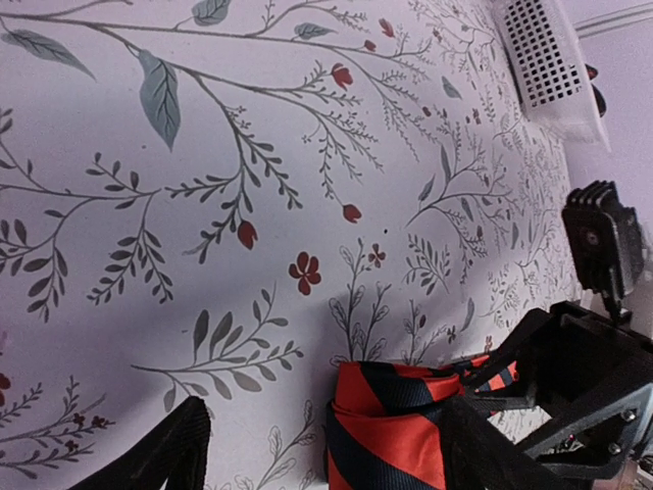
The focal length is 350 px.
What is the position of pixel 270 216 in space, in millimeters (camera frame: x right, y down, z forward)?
(-21, -9, 137)

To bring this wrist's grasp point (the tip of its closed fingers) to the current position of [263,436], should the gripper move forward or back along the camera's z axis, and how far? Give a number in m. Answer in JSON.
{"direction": "forward", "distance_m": 0.031}

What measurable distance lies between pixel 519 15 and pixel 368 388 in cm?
49.0

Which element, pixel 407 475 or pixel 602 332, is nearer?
pixel 407 475

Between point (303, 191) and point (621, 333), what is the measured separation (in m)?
0.182

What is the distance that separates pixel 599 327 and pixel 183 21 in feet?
0.826

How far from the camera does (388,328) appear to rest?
0.580ft

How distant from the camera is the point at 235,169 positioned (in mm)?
128

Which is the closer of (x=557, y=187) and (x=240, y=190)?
(x=240, y=190)

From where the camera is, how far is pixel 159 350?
0.104 meters

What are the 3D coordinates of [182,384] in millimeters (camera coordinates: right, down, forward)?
(-49, 50, 107)

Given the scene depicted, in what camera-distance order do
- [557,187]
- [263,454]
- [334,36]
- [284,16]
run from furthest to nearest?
[557,187]
[334,36]
[284,16]
[263,454]

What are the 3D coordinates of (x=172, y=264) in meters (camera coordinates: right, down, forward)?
(-0.051, 0.008, 0.110)

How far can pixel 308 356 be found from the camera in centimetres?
14.3

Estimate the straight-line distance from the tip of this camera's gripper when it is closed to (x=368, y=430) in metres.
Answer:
0.035

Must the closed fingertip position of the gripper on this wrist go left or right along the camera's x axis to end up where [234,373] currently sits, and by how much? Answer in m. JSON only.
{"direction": "left", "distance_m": 0.034}

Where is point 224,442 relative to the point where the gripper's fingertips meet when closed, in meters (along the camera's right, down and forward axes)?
(-0.038, 0.025, 0.020)

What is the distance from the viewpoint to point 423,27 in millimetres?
240

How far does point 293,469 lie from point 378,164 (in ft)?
0.514

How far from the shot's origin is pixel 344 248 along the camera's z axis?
0.528ft

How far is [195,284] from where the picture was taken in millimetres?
115

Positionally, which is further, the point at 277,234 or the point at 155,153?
the point at 277,234

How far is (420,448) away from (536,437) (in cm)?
5.1

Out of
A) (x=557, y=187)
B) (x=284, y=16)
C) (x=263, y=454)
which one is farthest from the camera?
(x=557, y=187)

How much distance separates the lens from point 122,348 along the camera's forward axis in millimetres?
96

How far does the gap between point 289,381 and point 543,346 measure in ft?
0.489

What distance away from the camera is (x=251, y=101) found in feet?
0.441
